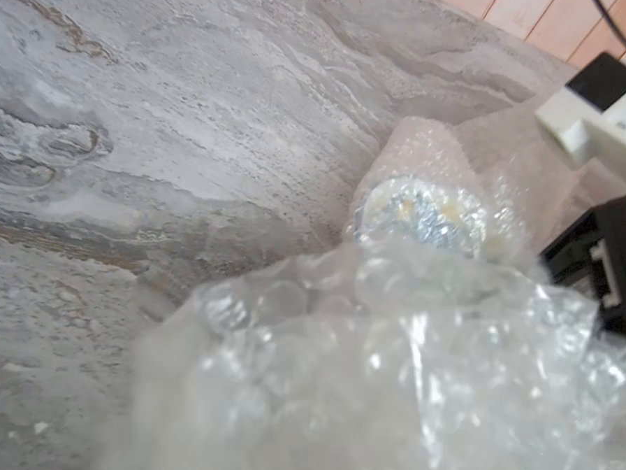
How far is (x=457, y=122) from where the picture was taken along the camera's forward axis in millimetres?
360

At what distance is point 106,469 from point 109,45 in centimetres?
20.1

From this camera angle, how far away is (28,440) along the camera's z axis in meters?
0.161

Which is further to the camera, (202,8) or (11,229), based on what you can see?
(202,8)

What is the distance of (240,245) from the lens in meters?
0.228

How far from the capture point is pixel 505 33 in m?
0.490

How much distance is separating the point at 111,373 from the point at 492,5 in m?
0.499

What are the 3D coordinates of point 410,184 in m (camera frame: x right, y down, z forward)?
(0.045, -0.021, 0.211)

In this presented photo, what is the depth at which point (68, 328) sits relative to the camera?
0.601 ft

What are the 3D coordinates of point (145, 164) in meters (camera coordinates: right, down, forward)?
(-0.077, -0.031, 0.234)

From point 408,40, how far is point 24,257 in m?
0.323

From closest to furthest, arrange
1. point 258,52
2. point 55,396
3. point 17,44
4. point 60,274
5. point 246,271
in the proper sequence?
point 55,396
point 60,274
point 246,271
point 17,44
point 258,52

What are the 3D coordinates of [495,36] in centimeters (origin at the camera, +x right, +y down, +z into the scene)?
(19.1, -19.1, 47.3)

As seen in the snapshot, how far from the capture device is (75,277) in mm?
194

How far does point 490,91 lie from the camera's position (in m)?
0.406

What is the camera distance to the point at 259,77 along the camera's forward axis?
29.9 centimetres

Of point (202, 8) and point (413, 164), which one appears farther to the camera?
point (202, 8)

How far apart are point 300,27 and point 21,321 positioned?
254 millimetres

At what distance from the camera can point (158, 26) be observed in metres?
0.290

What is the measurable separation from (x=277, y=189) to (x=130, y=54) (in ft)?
0.345

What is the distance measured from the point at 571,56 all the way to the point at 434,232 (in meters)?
0.474

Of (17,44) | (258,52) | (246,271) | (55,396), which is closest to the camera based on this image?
(55,396)

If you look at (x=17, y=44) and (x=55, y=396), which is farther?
(x=17, y=44)
